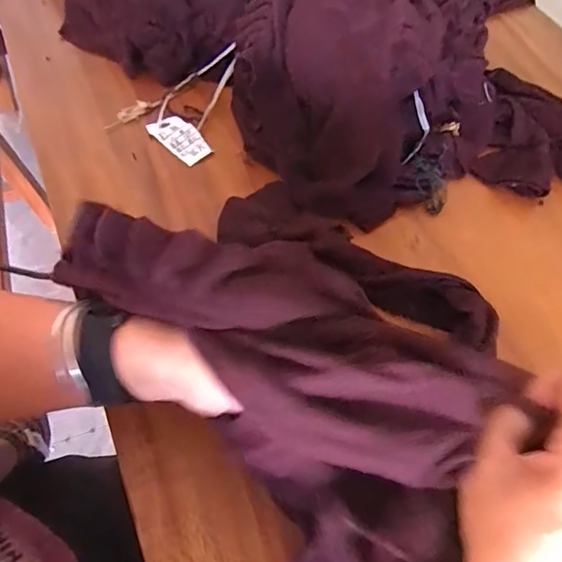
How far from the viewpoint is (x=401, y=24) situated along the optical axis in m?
0.475

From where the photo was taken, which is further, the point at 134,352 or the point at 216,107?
the point at 216,107

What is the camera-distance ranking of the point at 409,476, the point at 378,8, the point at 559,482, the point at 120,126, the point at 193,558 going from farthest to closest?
the point at 120,126
the point at 378,8
the point at 193,558
the point at 409,476
the point at 559,482

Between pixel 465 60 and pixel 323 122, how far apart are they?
17.7 centimetres

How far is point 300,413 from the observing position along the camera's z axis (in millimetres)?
207

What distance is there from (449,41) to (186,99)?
28.7 centimetres

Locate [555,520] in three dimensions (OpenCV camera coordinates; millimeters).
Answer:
(101, 88, 174)

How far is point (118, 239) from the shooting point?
10.89 inches

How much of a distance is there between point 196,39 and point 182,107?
0.087m

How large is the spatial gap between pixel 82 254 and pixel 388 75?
348mm

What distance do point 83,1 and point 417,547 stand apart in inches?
27.55

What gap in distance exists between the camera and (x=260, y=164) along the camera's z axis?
516 millimetres

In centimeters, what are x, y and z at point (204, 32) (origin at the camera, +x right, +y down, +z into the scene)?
(-8.9, -28.5, 58.7)

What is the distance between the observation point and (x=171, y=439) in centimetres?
34.2

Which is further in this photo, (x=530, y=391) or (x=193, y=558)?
(x=193, y=558)

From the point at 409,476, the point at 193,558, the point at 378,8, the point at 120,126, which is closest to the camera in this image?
the point at 409,476

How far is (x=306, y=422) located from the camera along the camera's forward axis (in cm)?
20.8

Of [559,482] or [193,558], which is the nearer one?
[559,482]

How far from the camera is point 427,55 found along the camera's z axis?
1.628ft

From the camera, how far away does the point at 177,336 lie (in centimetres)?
24.3

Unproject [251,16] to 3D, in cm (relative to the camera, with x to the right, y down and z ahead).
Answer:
(-2.9, -25.3, 49.2)

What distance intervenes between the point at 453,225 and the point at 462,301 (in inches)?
5.18

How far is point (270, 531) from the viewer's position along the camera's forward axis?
12.45 inches
